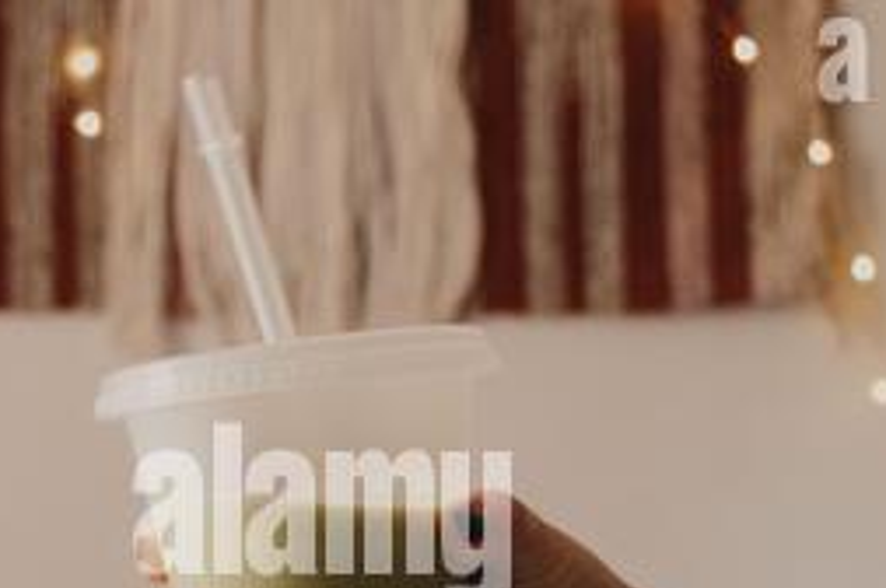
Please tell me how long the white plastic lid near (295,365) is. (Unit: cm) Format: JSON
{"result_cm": 9.3}
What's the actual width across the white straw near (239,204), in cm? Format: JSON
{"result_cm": 0.8}
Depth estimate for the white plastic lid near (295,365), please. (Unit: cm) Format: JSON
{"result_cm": 71.7}
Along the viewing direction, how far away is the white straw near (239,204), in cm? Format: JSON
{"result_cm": 77.9}
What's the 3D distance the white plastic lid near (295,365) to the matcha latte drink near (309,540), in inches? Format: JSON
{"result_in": 1.8}
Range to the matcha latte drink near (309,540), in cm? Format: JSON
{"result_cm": 73.9}
